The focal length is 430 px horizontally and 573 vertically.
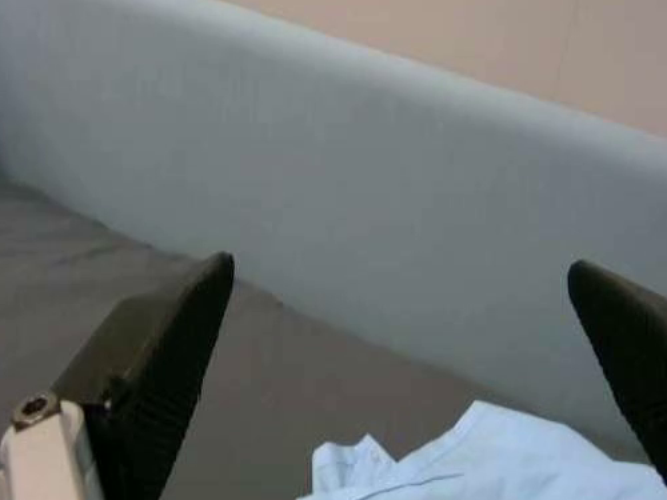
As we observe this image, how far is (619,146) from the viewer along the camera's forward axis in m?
0.603

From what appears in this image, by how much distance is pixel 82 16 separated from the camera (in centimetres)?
83.6

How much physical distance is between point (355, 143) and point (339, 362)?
0.898ft

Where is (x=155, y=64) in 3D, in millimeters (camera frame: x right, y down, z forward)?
(-321, -250, 816)

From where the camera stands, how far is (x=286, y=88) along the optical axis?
75.2cm

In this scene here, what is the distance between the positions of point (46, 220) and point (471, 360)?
813 millimetres

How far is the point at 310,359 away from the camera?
67.0cm

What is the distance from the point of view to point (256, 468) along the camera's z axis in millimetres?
488

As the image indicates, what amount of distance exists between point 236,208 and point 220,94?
0.155 metres

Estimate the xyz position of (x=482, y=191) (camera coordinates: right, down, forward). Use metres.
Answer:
(0.234, -0.068, 0.668)

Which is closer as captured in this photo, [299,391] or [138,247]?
[299,391]

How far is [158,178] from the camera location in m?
0.871

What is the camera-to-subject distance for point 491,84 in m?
0.698

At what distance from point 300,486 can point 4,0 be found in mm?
898

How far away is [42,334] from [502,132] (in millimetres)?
681

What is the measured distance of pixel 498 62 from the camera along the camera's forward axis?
689 millimetres

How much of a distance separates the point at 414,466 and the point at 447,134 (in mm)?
386

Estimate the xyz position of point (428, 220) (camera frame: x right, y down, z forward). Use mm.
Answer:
(157, -35, 705)

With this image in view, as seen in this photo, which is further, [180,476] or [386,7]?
[386,7]

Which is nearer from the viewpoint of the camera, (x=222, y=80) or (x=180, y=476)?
(x=180, y=476)

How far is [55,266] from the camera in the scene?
0.728m
